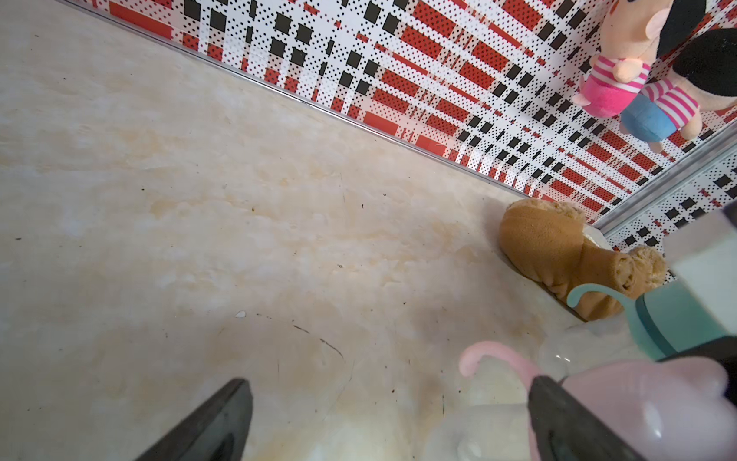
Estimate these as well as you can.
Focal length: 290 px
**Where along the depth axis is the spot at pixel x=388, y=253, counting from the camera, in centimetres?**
Approx. 34.0 cm

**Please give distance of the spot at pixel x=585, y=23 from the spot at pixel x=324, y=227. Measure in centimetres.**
Approx. 50.5 cm

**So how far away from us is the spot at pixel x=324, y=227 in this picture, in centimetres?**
Approx. 32.1 cm

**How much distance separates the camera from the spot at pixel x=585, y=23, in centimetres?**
Approx. 43.3 cm

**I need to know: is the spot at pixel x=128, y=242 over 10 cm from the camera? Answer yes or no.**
Yes

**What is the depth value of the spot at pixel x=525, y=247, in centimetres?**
Approx. 40.9 cm

